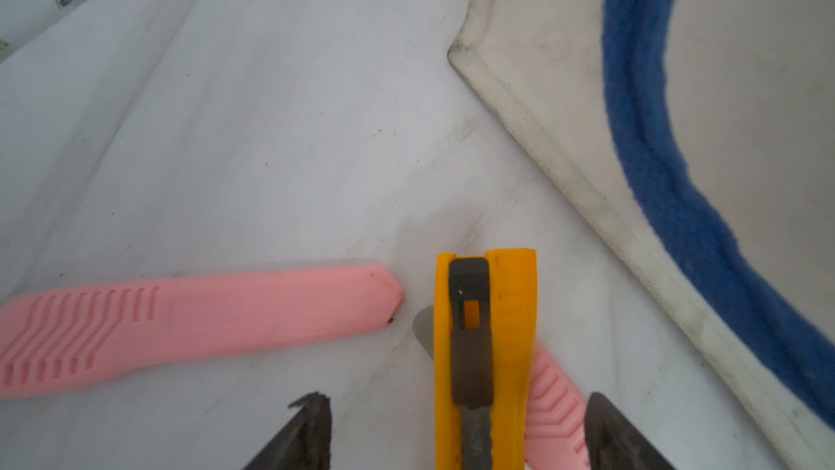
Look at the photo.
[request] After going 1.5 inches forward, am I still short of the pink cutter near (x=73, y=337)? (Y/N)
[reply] N.
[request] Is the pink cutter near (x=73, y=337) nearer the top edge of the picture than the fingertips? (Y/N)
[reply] Y.
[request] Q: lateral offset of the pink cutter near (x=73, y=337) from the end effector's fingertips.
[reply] Left by 13.4 centimetres.
